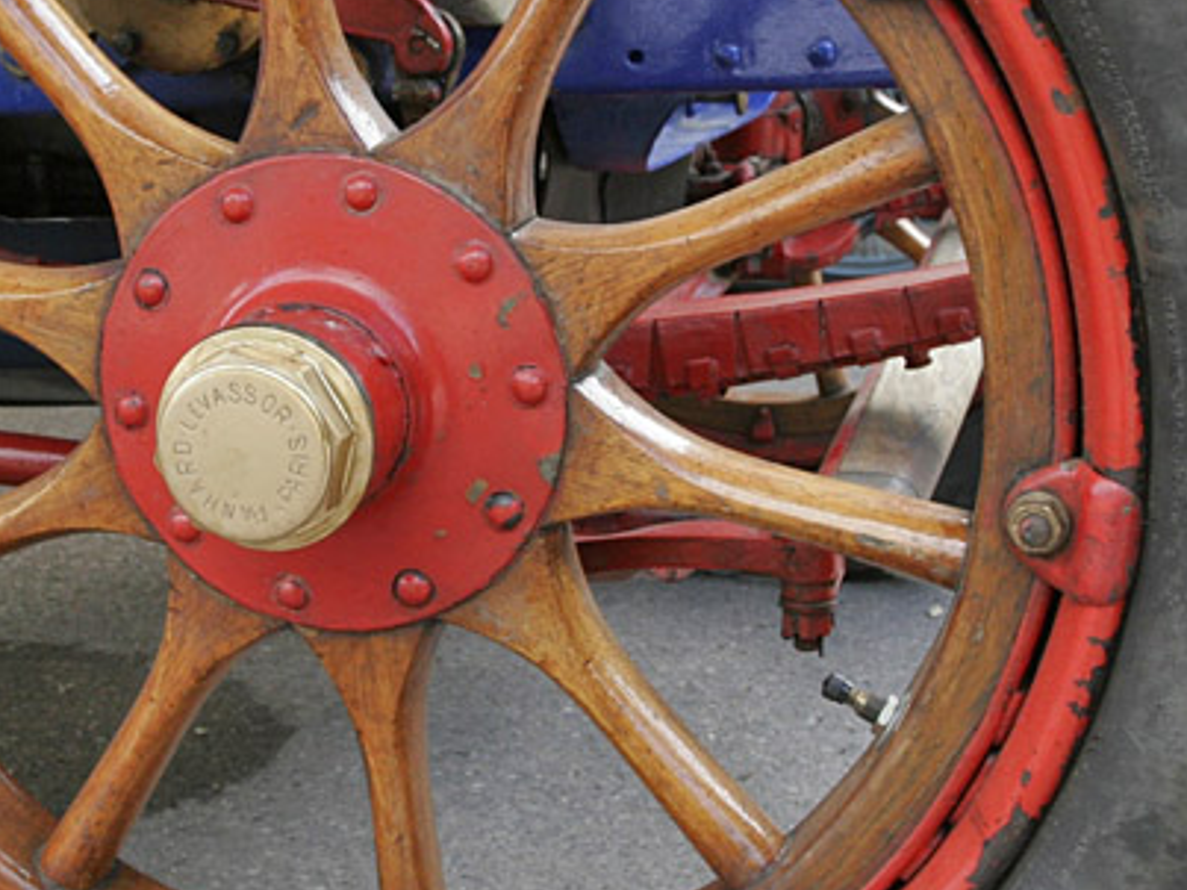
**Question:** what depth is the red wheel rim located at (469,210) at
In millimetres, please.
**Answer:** Close to 1439 millimetres.

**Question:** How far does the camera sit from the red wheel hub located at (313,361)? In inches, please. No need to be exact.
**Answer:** About 55 inches.

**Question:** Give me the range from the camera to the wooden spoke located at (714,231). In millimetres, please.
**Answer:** I'd say 1423 millimetres.

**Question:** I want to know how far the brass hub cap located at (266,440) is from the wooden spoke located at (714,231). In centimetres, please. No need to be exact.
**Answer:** Best guess: 22 centimetres.

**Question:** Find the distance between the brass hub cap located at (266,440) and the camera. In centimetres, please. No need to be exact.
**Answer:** Somewhere near 138 centimetres.

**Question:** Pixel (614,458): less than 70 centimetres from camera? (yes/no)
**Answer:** no

